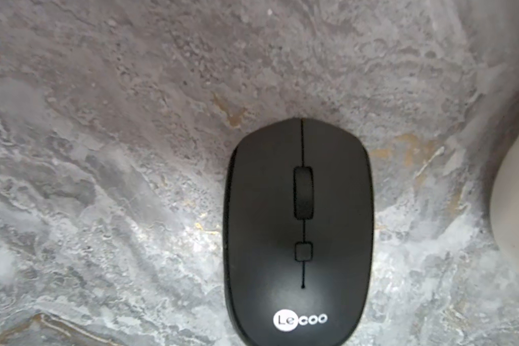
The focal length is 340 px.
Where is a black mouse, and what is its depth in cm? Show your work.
Pixel: (296, 225)
Endpoints: (223, 238), (372, 238)
Size in the image = 372 - 223 = 149 px
Actual size ≈ 5.5 cm
Depth = focal length * actual size / size in the image = 340 * 5.5 / 149 = 12.6 cm
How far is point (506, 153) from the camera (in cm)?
14.0
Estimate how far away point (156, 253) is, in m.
0.147
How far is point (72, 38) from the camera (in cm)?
11.7
